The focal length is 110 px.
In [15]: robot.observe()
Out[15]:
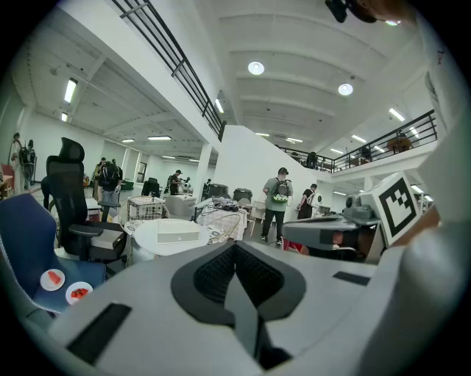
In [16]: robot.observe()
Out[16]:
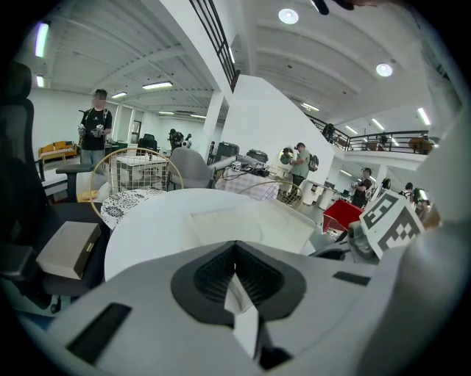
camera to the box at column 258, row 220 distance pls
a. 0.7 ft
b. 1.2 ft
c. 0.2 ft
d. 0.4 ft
a

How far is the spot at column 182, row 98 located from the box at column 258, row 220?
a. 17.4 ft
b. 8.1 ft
a

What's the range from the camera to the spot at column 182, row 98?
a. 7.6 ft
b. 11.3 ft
b

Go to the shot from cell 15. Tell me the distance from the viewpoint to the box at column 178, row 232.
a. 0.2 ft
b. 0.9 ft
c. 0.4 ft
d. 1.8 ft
d

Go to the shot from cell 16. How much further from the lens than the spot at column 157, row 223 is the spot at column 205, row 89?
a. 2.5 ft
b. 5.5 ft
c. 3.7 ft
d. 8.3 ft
d

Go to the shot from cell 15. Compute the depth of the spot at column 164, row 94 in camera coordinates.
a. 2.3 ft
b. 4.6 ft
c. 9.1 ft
b

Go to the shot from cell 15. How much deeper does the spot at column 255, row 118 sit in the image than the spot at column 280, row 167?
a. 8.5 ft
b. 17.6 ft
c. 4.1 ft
a

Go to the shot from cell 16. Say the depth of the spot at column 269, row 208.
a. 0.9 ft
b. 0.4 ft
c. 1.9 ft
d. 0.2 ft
a

